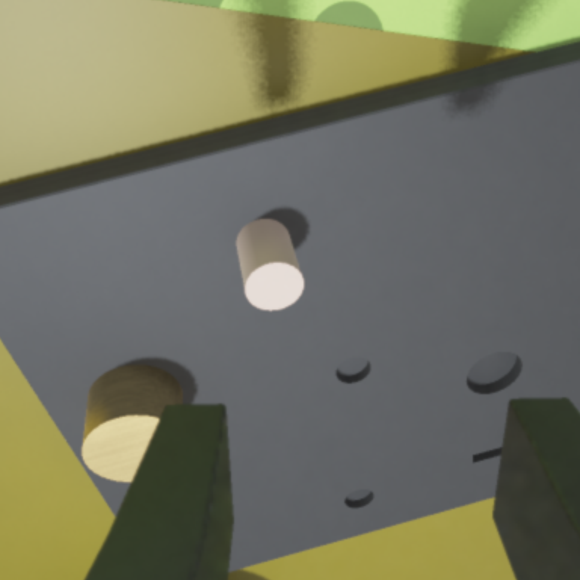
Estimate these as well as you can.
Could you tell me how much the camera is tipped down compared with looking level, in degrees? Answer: About 51 degrees.
